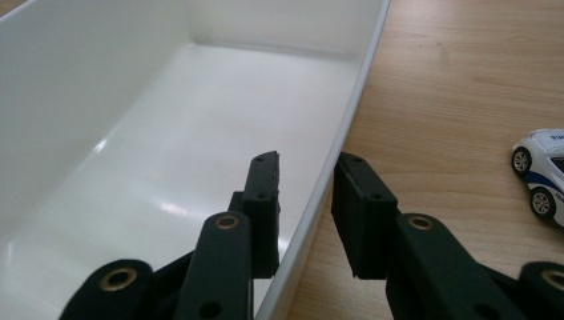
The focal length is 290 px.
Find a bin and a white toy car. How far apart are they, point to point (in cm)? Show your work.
Bin: pixel (100, 100), depth: about 22.0 cm
White toy car: pixel (542, 174), depth: about 15.3 cm
Gap in the image plane: about 28.3 cm
Depth gap = 22.0 - 15.3 = 6.7 cm
Distance = sqrt(gap in the image plane^2 + depth gap^2) = sqrt(28.3^2 + 6.7^2) = 29.1 cm
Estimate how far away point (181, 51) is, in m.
0.282
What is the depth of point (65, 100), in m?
0.199
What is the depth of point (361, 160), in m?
0.094
